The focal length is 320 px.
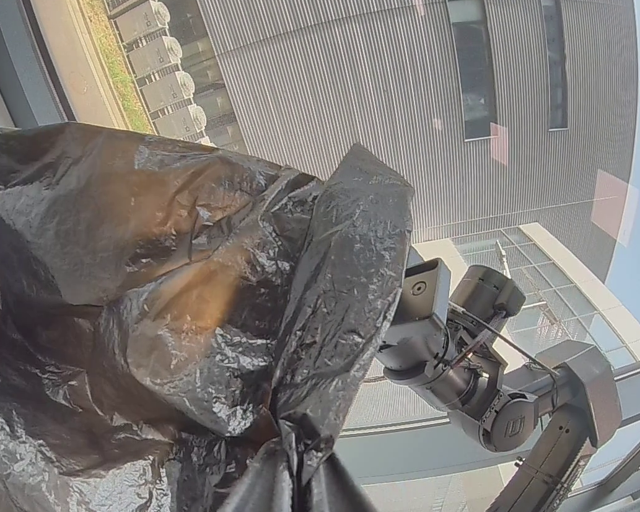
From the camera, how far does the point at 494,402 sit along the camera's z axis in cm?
24.0

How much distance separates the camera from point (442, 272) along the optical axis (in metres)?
0.201

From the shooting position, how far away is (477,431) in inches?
9.68

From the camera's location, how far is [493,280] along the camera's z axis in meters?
0.261

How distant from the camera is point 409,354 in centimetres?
22.2

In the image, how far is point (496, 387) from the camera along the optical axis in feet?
0.807

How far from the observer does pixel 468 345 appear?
0.795ft

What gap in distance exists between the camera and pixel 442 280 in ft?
0.651
